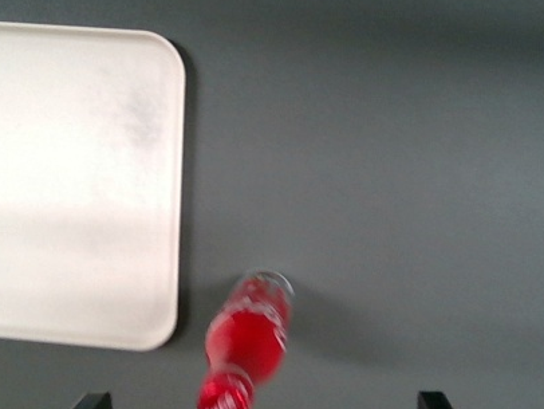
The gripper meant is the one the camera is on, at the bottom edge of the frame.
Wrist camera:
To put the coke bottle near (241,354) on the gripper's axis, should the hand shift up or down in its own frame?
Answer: Down.
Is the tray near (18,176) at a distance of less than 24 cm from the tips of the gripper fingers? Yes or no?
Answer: No.
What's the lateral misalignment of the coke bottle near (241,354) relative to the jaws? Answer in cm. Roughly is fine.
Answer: Left by 2 cm.
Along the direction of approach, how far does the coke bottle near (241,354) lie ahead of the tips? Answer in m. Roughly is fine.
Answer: 0.14 m.
